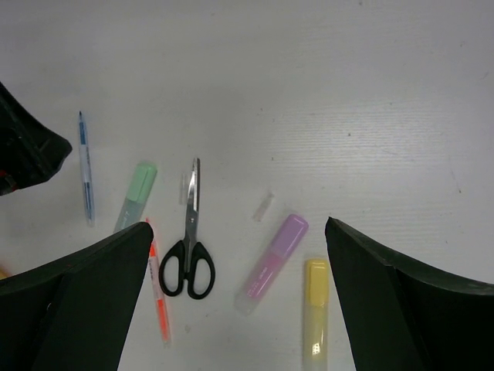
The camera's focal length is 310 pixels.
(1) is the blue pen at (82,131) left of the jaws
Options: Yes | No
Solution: Yes
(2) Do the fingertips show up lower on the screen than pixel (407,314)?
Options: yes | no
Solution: no
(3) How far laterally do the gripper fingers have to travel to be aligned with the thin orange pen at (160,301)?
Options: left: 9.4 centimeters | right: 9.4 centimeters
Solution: left: 9.4 centimeters
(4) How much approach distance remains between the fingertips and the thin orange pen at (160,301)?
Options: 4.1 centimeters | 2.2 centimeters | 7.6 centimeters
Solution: 4.1 centimeters
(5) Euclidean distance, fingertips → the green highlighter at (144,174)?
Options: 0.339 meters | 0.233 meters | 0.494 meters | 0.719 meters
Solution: 0.233 meters
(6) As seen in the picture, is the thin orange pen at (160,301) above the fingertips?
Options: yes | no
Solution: no
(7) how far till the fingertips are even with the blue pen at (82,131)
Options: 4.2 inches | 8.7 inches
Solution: 8.7 inches
